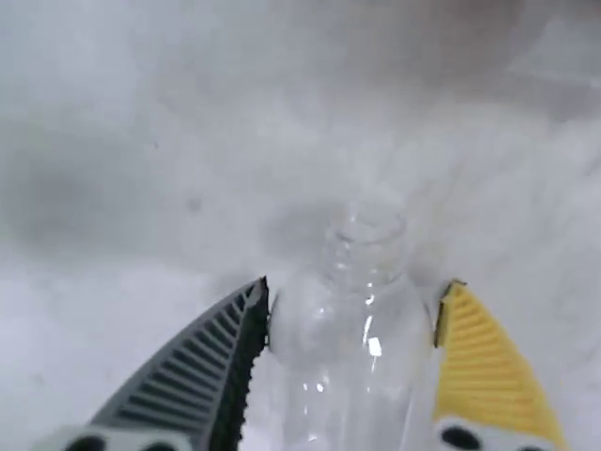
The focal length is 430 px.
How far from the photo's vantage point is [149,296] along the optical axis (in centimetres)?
13.4

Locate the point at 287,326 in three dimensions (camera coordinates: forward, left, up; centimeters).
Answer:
(12.4, 0.4, -2.9)

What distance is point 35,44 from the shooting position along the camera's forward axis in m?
0.099

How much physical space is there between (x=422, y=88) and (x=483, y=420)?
0.074 m

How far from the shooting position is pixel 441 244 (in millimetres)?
125

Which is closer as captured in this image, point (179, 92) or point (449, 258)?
point (179, 92)

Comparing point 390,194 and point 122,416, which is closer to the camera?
point 122,416

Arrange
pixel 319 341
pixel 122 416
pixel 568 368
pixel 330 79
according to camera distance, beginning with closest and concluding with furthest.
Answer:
pixel 122 416 → pixel 330 79 → pixel 319 341 → pixel 568 368

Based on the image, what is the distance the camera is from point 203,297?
134 millimetres

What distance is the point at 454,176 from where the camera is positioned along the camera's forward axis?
11.5 centimetres

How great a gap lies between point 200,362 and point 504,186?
0.091 metres

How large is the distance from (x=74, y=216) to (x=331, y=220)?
7.2cm

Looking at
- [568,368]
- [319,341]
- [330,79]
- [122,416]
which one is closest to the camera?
[122,416]

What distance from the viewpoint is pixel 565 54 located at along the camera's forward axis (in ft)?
0.333

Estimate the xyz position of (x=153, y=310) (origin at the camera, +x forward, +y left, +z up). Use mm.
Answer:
(137, 47, -27)

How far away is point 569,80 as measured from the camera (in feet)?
0.343

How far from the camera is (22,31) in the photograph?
98 mm

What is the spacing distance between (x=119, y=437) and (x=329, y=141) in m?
0.078

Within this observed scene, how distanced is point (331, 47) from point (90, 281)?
9.7 cm

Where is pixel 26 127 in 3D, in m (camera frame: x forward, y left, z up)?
(0.109, 0.069, 0.025)

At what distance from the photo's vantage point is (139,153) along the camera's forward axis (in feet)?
0.367

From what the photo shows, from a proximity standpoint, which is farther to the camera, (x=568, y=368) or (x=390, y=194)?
(x=568, y=368)
